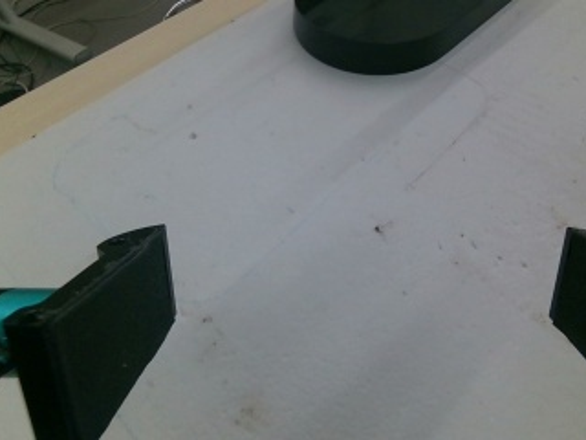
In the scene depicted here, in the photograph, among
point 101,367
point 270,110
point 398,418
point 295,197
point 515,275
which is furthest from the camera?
point 270,110

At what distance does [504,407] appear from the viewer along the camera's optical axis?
0.610 feet

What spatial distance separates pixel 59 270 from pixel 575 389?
0.962 ft

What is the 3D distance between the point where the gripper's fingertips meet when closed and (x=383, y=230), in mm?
138

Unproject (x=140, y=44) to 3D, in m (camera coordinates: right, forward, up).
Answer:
(-0.149, 0.401, 0.172)

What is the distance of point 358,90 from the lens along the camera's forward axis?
12.46 inches

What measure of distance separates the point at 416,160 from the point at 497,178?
2.17 inches

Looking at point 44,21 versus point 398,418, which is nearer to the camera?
point 398,418

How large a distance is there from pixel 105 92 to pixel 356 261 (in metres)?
0.252

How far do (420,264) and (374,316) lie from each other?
0.043m

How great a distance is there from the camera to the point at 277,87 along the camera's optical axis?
1.070 ft

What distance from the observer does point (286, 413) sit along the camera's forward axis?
0.639 ft

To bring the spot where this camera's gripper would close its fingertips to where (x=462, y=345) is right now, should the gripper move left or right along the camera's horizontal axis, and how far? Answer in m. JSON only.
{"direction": "right", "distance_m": 0.072}

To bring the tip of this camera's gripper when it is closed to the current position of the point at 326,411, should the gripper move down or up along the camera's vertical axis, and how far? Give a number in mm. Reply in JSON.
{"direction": "down", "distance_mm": 86}

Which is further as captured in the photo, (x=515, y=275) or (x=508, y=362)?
(x=515, y=275)

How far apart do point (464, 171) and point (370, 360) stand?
0.474 ft

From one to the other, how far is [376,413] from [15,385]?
185 mm

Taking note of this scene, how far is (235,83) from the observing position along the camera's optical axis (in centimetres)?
33.3

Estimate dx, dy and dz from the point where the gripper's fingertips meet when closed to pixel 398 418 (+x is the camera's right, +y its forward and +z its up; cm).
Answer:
(3.3, 7.6, -8.9)

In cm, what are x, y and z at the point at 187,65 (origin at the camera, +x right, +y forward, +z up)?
(-9.0, 35.0, 13.4)

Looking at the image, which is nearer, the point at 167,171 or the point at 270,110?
the point at 167,171

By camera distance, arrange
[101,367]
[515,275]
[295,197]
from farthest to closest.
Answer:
[295,197], [515,275], [101,367]

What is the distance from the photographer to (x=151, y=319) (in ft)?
0.282

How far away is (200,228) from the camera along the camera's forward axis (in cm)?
25.8

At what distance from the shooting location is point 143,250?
0.085 m

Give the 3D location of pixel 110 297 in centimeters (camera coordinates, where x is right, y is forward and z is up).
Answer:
(-3.2, 7.3, -1.4)

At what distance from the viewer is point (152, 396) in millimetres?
205
